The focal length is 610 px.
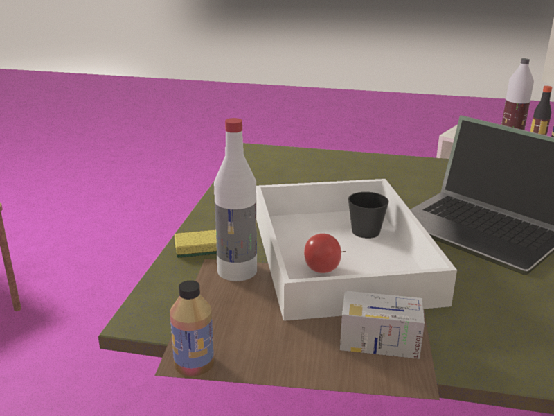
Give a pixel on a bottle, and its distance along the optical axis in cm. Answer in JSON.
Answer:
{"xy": [192, 331], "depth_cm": 88.0}

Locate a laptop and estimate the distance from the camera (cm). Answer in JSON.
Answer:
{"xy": [496, 195], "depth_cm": 140.3}

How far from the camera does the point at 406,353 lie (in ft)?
3.130

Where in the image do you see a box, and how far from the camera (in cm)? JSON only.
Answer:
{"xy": [382, 324], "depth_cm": 93.8}

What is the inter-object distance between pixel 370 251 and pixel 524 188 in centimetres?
39.6

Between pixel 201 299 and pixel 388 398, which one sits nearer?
pixel 201 299

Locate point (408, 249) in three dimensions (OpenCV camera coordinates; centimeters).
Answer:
(26.9, 8.4, 125.0)

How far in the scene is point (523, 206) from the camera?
1.363 metres

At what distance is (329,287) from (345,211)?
416mm

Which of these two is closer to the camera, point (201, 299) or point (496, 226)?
point (201, 299)

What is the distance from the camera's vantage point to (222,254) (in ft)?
3.725

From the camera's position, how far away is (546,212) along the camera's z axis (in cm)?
133.0

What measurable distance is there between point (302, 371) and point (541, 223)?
2.337 feet

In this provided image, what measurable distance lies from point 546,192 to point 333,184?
0.460 m

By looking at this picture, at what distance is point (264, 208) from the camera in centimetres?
126.2

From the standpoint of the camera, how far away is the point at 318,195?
54.59 inches

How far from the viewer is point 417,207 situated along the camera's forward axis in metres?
1.417

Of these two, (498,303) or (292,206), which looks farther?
(292,206)

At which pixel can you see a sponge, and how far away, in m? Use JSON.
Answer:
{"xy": [195, 243], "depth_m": 1.228}

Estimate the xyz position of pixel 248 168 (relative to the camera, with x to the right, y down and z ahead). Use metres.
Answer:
(-0.051, -0.069, 1.084)

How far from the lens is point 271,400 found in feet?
6.576
